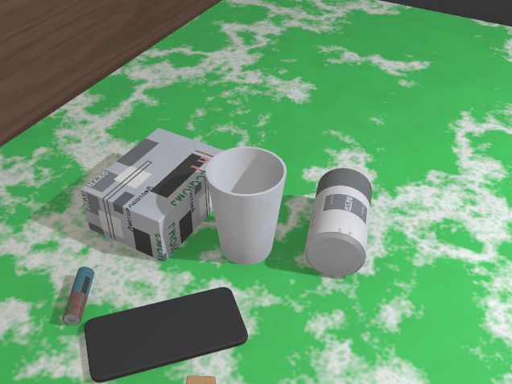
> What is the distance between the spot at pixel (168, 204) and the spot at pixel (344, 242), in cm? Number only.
19.8
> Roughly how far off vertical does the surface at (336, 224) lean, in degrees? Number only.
85
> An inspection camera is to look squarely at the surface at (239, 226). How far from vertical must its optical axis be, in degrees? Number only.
83
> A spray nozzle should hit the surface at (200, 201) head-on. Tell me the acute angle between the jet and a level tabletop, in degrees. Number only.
0
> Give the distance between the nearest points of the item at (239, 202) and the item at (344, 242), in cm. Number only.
3.6
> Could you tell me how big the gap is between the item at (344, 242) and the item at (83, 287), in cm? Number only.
23.2
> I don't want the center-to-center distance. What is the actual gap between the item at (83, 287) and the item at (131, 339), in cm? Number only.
0.6
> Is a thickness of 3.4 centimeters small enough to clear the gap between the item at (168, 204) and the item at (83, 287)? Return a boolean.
True
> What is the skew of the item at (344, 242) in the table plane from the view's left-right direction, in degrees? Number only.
78
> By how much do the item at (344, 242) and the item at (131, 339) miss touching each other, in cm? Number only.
8.9
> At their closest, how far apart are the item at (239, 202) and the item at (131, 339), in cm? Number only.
4.1
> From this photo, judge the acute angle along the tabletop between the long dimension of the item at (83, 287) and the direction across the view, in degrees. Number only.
90
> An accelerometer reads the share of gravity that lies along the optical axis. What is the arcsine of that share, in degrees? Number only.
40
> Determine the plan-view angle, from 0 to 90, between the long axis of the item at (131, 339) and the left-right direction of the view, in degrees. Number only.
18
